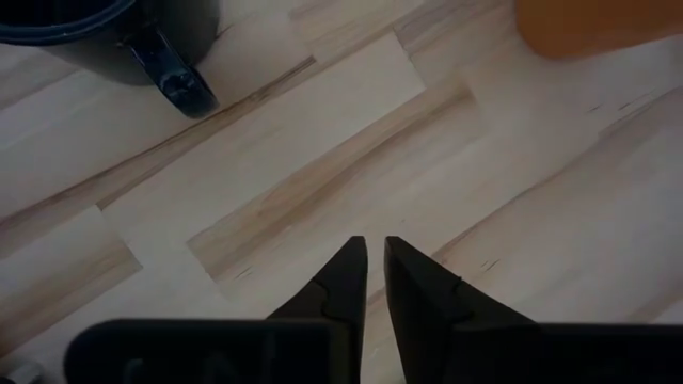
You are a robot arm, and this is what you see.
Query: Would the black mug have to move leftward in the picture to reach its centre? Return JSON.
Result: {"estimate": "no"}
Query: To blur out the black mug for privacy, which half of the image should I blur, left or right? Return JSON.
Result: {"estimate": "left"}
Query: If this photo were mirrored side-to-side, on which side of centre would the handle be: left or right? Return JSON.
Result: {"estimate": "right"}
